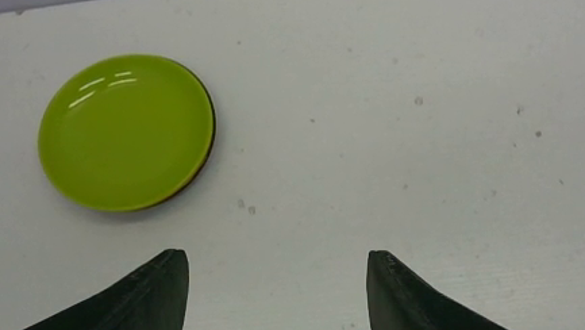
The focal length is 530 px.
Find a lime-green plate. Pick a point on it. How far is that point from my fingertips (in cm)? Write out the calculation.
Where the fingertips would meet: pixel (274, 261), depth: about 14.9 cm
Lime-green plate: pixel (126, 133), depth: about 46.6 cm
Forward = object depth - fingertip depth = 46.6 - 14.9 = 31.7 cm
Right of the fingertips: about -14.4 cm
Down from the fingertips: about -7.8 cm
Total distance = sqrt(forward^2 + right^2 + down^2) = sqrt(31.7^2 + (-14.4)^2 + (-7.8)^2) = 35.7 cm
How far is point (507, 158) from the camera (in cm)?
45.5
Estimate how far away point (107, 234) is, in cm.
45.3
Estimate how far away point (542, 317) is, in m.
0.414
